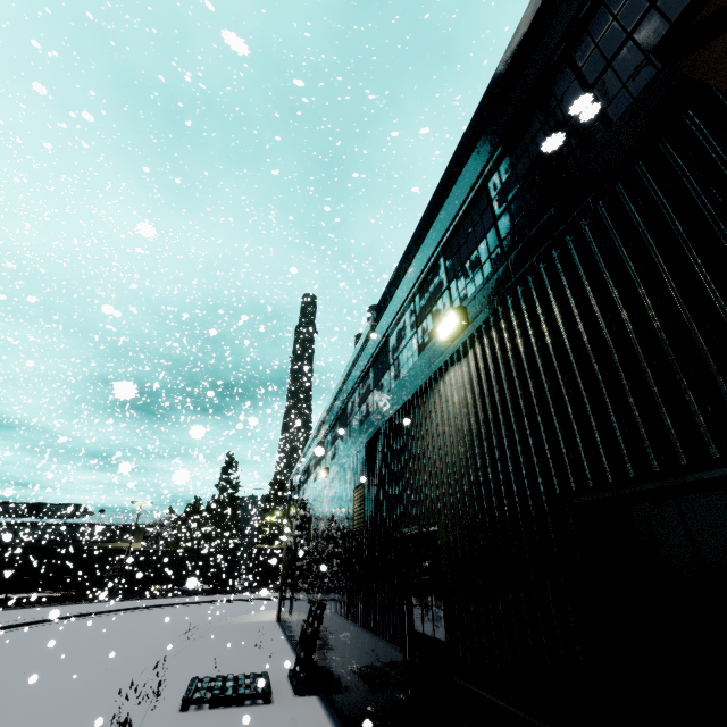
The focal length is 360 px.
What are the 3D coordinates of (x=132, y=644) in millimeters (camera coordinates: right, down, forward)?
(-10165, 12363, 15984)

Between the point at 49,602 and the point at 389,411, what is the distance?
132ft

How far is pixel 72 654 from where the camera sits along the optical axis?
46.6 ft

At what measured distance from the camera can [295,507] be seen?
65.7 feet

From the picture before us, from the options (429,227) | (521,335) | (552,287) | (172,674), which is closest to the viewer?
(552,287)

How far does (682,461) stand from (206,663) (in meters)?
15.1

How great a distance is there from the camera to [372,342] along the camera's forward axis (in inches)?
349

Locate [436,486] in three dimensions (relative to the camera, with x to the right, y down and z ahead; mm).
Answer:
(952, 1601, 4723)

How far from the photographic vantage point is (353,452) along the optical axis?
917cm

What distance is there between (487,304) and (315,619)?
1048cm

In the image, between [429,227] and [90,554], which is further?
[90,554]

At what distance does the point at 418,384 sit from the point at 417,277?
197 centimetres

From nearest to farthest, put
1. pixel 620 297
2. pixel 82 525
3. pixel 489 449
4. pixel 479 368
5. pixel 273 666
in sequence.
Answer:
pixel 620 297 < pixel 489 449 < pixel 479 368 < pixel 273 666 < pixel 82 525

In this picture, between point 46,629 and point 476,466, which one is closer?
point 476,466

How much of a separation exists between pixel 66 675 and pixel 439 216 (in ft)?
56.7

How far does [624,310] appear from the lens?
2477 millimetres

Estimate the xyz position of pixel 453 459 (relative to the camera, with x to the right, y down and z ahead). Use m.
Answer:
(1.09, 1.16, 4.39)

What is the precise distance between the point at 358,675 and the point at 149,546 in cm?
5837

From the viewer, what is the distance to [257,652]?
1327 cm

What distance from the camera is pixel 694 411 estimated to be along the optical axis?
1989mm

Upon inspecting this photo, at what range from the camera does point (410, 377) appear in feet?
20.0

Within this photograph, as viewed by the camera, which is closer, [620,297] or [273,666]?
[620,297]

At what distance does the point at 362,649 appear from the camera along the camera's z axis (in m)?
6.62
